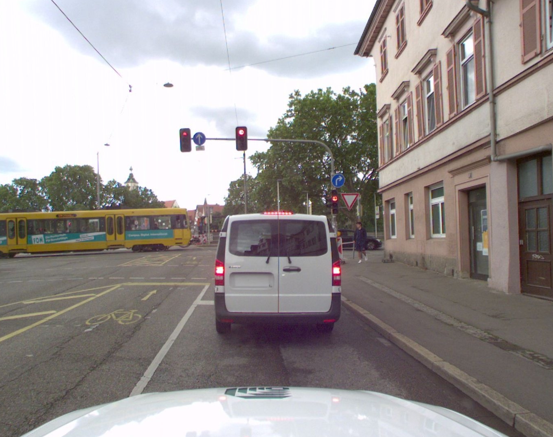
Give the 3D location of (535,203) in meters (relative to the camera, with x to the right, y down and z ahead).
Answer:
(5.52, -0.30, 8.91)

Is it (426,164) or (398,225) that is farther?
(398,225)

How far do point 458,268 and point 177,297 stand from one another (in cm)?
804

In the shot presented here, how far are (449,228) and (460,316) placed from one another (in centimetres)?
575

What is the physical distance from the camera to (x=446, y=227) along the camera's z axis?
42.0 feet

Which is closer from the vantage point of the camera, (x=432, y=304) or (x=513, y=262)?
(x=432, y=304)

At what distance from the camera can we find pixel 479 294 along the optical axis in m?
9.23

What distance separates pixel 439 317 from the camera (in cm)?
705

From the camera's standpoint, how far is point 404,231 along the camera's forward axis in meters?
16.6

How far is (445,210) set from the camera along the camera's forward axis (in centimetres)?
1265

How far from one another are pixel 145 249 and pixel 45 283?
19139mm

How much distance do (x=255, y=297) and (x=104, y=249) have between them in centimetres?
2875

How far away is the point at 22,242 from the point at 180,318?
27849 mm

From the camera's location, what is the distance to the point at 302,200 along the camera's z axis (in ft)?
169

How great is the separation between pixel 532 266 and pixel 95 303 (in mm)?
9718

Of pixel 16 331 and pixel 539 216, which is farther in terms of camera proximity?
pixel 539 216

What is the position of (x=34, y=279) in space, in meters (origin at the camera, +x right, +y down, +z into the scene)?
(-8.56, 2.14, 13.28)

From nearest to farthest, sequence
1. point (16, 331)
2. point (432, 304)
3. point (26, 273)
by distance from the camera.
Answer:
1. point (16, 331)
2. point (432, 304)
3. point (26, 273)

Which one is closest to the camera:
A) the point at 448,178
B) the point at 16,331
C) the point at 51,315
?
the point at 16,331

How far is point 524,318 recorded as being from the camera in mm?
6908

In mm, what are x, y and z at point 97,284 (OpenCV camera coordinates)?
(-5411, 1965, 11471)

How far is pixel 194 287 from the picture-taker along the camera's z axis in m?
11.1

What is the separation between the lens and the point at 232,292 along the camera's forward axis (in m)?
5.48
